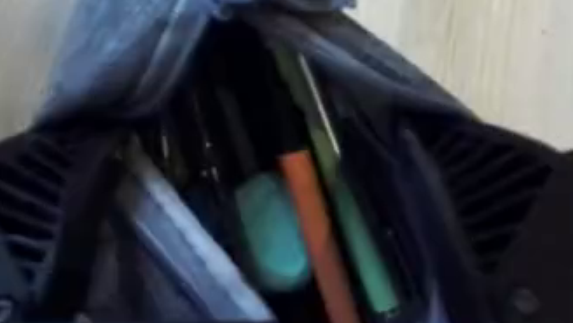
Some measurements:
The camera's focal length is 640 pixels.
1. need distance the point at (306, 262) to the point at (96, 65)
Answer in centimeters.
8.7 centimeters
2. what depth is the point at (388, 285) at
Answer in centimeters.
20.0 centimeters
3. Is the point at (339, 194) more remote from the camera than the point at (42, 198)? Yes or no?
yes
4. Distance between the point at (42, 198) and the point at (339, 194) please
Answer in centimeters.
8.8 centimeters
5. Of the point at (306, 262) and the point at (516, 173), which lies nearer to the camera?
the point at (516, 173)
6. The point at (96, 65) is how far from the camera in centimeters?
18.4 centimeters
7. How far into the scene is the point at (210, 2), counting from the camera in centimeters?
18.4 centimeters
